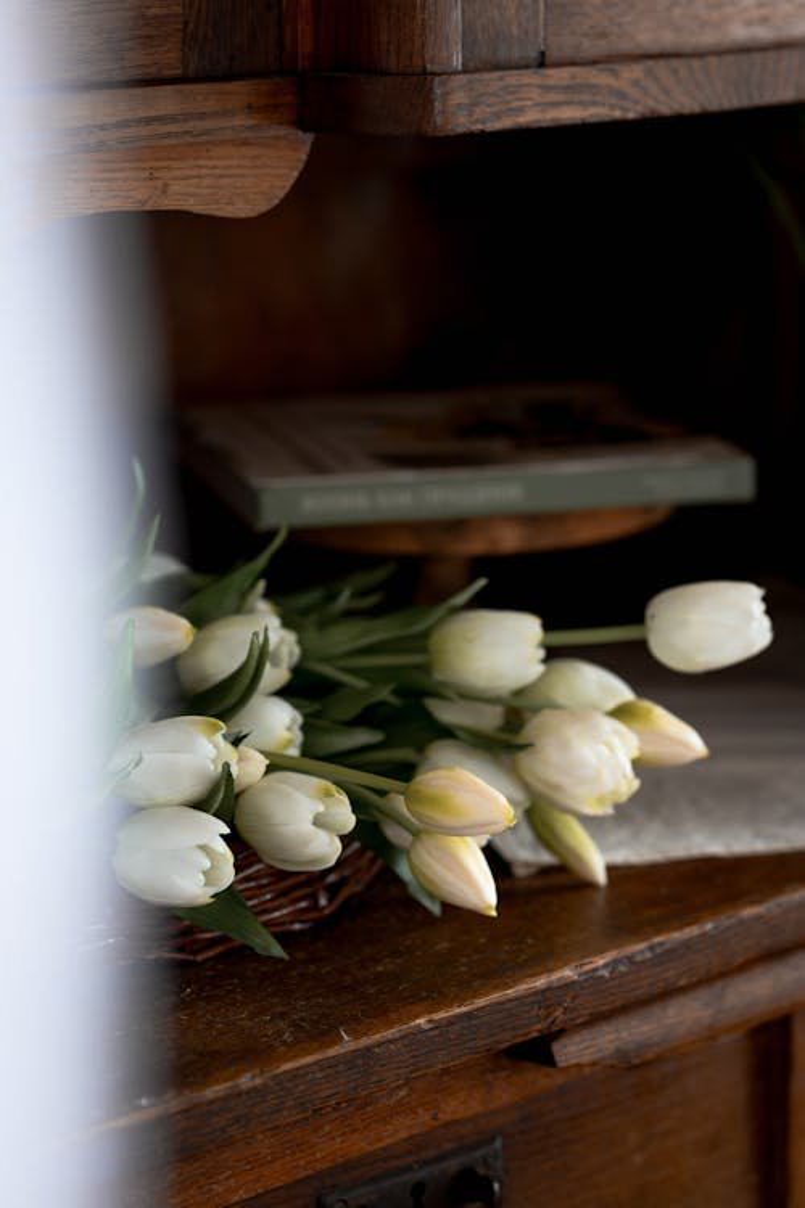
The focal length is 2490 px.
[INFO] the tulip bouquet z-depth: 44.9 inches
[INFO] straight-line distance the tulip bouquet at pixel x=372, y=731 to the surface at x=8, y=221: 11.2 inches
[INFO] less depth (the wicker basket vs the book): The wicker basket
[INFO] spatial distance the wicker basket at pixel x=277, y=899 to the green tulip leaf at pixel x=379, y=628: 5.7 inches
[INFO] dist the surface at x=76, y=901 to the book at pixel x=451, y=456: 16.8 inches
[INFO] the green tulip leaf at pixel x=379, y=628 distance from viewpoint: 46.3 inches
